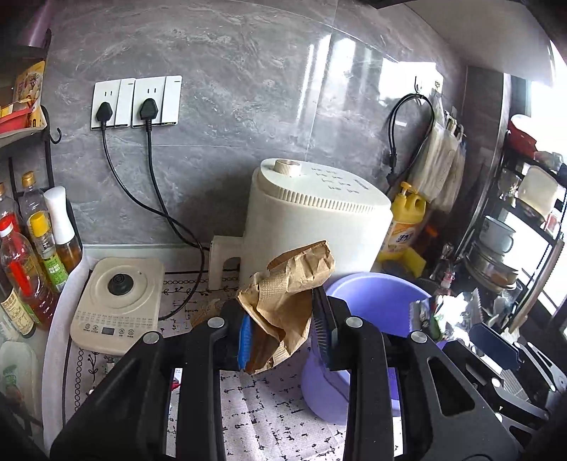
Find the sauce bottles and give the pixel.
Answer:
(21, 277)

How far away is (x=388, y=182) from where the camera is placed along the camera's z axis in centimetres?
51.4

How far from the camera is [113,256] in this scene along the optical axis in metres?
0.372

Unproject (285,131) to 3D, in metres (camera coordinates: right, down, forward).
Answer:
(0.004, -0.186, 0.394)

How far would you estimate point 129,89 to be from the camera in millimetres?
242

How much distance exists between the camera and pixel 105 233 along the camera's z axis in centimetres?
35.5

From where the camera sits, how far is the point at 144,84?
9.88 inches

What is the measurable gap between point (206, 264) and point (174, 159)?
0.233 m

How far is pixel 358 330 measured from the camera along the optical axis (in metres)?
0.071

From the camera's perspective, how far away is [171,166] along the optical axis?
352 millimetres

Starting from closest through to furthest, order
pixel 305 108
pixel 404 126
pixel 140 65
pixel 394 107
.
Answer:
pixel 140 65 < pixel 305 108 < pixel 394 107 < pixel 404 126

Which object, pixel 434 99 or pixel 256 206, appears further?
pixel 434 99

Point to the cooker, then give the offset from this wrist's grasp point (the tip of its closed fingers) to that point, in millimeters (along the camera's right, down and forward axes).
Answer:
[117,304], offset (-290, 101, 152)

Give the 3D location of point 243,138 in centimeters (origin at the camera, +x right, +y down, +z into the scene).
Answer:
(-7.3, -16.4, 37.5)

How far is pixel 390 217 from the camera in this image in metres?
0.274

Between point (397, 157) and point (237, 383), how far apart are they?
621mm

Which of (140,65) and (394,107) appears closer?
(140,65)

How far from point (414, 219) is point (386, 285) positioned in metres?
0.375

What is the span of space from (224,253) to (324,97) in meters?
0.355
